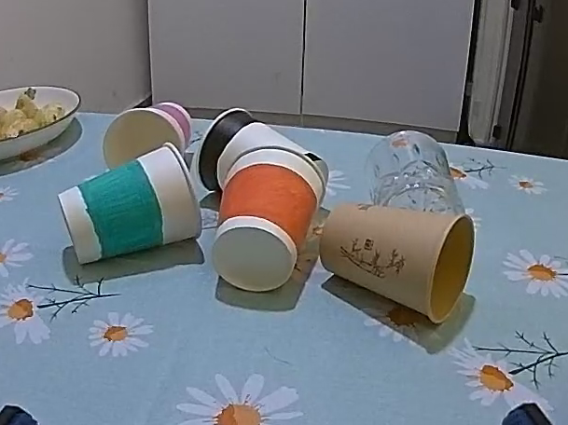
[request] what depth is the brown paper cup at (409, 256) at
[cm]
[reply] 33.1 cm.
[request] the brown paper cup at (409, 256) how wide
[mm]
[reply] 56 mm.
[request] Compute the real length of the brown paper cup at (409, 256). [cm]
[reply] 10.0 cm.
